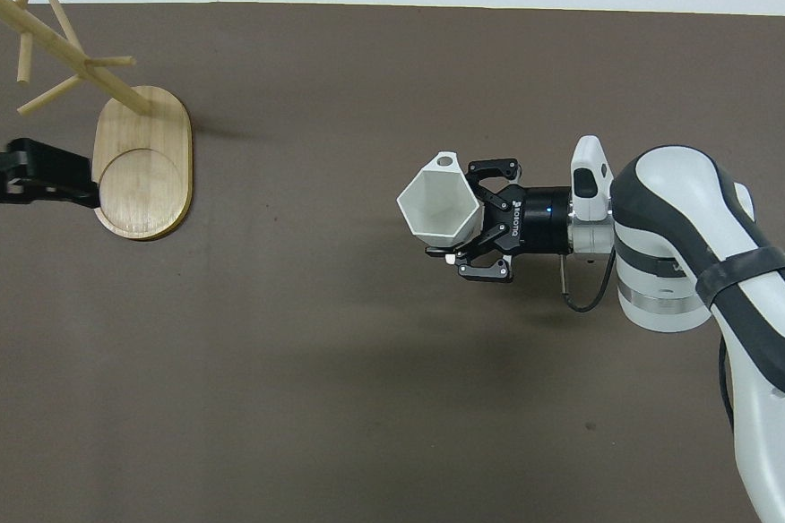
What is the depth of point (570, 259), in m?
0.856
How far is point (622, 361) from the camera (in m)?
0.846
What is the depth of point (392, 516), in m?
0.823
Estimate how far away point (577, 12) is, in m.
0.884
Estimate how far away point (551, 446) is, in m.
0.837
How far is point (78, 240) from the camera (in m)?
0.853
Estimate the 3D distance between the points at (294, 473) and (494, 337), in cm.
33.1
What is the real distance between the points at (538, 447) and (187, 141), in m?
0.650
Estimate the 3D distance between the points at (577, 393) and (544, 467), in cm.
11.1
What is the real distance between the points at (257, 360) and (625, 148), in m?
0.598
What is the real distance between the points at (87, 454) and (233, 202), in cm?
38.9
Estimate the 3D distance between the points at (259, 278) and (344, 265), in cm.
12.0
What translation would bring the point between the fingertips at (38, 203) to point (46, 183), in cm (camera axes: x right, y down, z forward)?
6.5, -0.3, -8.2
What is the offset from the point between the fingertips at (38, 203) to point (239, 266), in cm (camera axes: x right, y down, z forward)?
2.8, 3.8, 34.6
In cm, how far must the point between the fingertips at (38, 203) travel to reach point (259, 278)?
35.8
